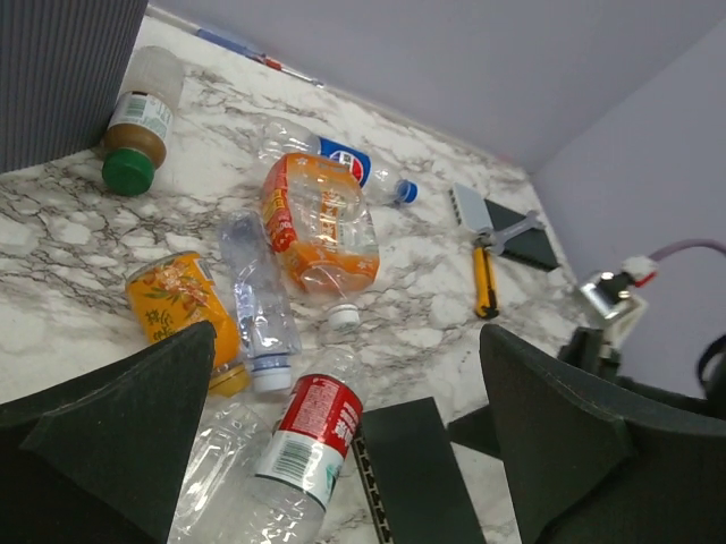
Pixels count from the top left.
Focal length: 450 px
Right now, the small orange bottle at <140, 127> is 35 cm from the gripper tips.
